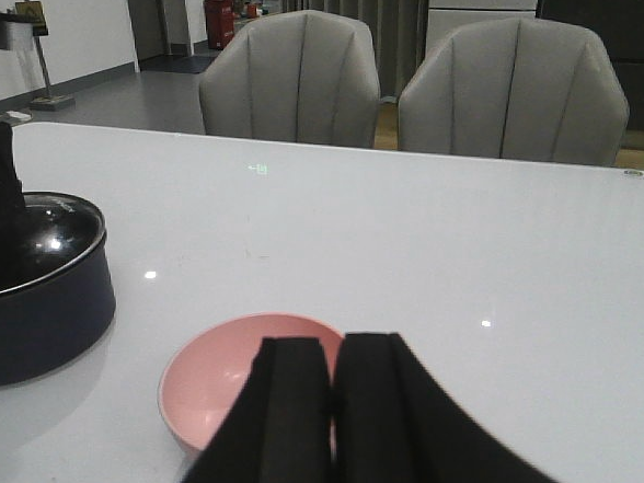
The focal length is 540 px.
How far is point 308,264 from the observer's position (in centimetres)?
60.5

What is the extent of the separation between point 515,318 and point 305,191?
0.37 m

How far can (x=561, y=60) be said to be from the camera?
3.839 feet

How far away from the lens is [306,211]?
2.379 feet

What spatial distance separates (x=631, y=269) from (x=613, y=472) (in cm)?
28.8

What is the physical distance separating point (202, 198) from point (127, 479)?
0.46 m

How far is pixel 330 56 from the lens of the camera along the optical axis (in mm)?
1341

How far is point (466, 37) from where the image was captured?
48.47 inches

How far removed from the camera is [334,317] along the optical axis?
0.52 metres

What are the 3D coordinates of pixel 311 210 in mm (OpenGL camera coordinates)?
(-14, 42, -728)

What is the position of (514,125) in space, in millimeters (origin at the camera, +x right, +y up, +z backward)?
(444, 268, -1248)

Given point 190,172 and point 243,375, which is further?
point 190,172

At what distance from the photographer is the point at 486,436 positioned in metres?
0.08

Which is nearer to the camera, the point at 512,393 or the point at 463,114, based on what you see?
the point at 512,393

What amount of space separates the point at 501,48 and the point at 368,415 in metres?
1.29

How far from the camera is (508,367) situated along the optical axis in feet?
1.49

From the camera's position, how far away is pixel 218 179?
83.2 cm

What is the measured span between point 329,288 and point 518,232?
0.26 meters

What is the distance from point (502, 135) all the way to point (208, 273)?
91.7 centimetres

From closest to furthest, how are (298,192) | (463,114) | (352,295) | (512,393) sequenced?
(512,393) < (352,295) < (298,192) < (463,114)

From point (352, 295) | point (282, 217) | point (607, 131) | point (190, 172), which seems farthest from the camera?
point (607, 131)

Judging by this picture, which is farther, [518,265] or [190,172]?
[190,172]

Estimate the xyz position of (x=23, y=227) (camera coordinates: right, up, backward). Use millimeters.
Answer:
(-249, 12, -453)
